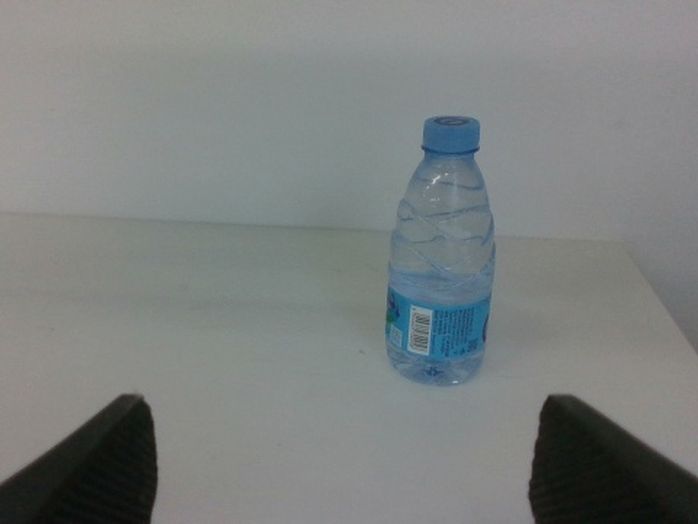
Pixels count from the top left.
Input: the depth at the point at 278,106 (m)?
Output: 0.602 m
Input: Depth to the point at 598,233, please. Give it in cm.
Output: 64.3 cm
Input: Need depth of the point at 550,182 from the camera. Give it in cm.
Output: 62.3 cm
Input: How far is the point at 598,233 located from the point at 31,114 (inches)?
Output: 21.8 in
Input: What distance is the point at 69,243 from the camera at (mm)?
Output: 614 mm
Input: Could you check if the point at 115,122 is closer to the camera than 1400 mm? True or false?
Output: true
